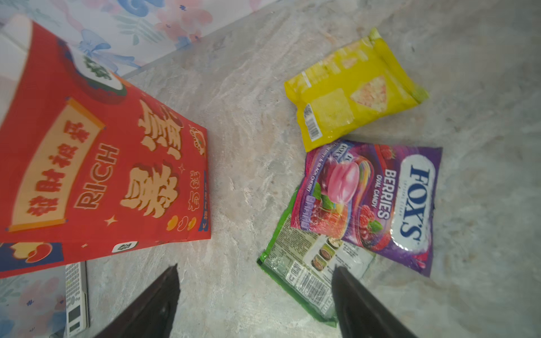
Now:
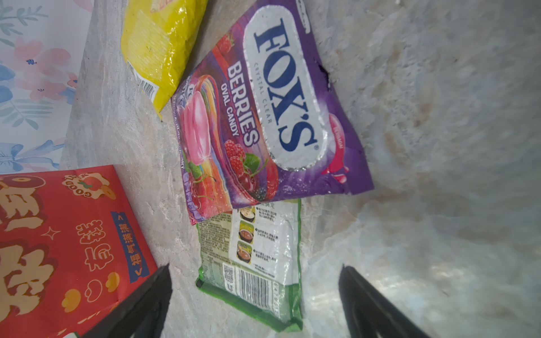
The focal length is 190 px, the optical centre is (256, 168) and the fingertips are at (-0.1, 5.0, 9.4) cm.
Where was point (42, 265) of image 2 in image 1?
[174, 189]
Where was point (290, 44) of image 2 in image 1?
[428, 185]
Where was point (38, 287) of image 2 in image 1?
[167, 204]
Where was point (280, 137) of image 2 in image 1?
[401, 226]
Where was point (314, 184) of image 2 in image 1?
[406, 259]
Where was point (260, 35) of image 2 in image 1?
[415, 168]
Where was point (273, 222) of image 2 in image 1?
[352, 258]
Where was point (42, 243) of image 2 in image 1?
[177, 173]
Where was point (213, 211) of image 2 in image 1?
[324, 232]
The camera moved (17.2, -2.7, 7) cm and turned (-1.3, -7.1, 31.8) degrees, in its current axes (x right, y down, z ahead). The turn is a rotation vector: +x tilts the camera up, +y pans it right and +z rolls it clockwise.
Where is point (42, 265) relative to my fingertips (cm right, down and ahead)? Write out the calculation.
Same point in image 1: (174, 189)
Lens distortion: small
Without the rotation = (174, 189) rotated by (1.3, 7.1, -31.8) degrees = (221, 216)
Parallax in x = 221 - 42 = 179 px
Pixels from centre = 221 - 256 = -35 px
Depth = (focal length · move right - pixels from centre · move ahead) / parallax = (190 · 17.2 - (-35) · 7) / 179 = (3268 - (-245)) / 179 = 3513 / 179 = 19.6 cm
Right of the camera ≈ -22.2 cm
Down from the camera ≈ 9.4 cm
From the fingertips = (right, down, depth) - fingertips = (-22.2, 9.4, 19.6) - (-0.1, 5.0, 9.4) = (-22.1, 4.4, 10.2) cm
Between the fingers? no
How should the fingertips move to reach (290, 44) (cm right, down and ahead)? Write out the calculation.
Same point in image 1: (428, 185)
Lens distortion: small
Without the rotation = (428, 185) rotated by (1.3, 7.1, -31.8) degrees = (455, 70)
Parallax in x = 455 - 290 = 165 px
Pixels from centre = 455 - 256 = 199 px
Depth = (focal length · move right - pixels from centre · move ahead) / parallax = (190 · 17.2 - 199 · 7) / 165 = (3268 - 1393) / 165 = 1875 / 165 = 11.4 cm
Right of the camera ≈ 2.0 cm
Down from the camera ≈ -7.0 cm
From the fingertips = (right, down, depth) - fingertips = (2.0, -7.0, 11.4) - (-0.1, 5.0, 9.4) = (2.1, -12.0, 2.0) cm
Between the fingers? no
